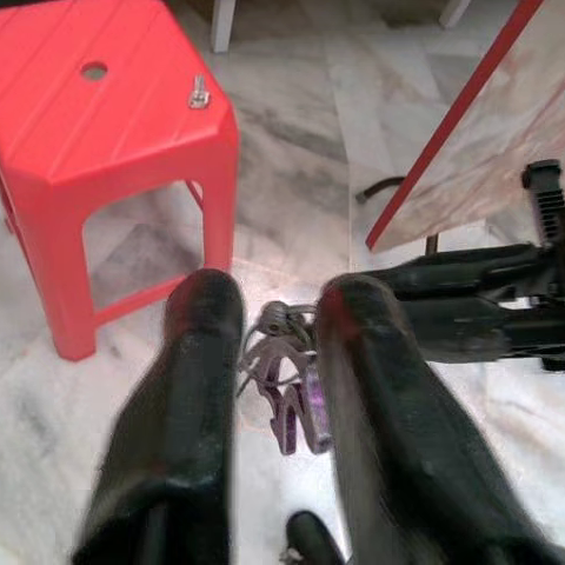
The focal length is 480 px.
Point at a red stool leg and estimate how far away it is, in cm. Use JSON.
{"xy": [54, 246], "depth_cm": 55.5}
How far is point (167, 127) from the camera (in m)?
0.526
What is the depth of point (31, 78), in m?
0.525
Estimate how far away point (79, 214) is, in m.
0.529
